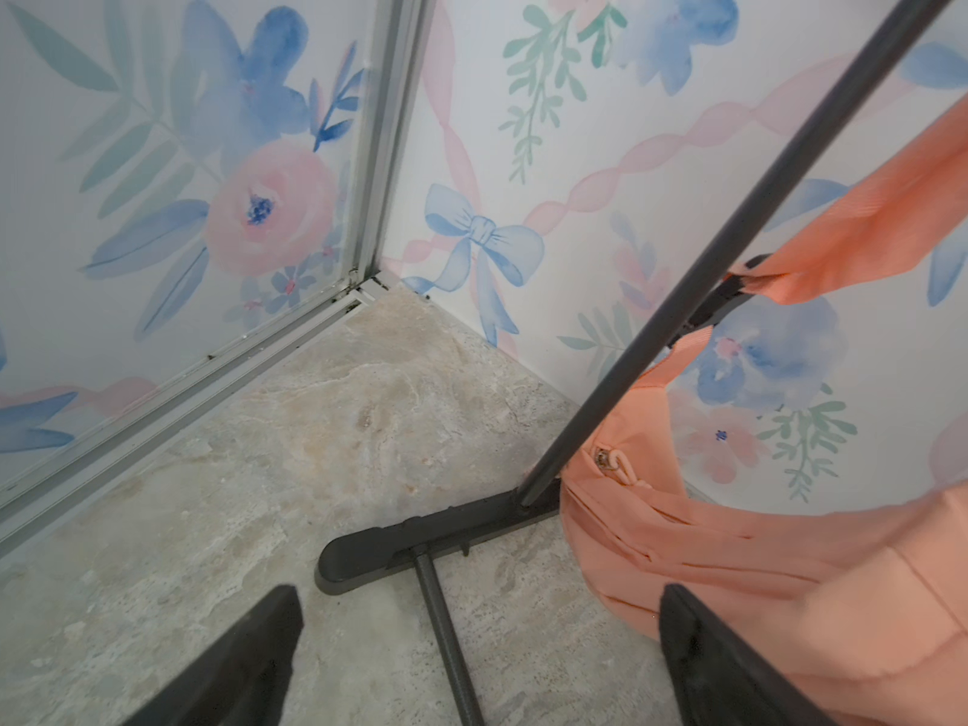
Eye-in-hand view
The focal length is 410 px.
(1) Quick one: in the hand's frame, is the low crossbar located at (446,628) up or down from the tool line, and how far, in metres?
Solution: 0.170 down
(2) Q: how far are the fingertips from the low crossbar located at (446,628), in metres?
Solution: 0.199
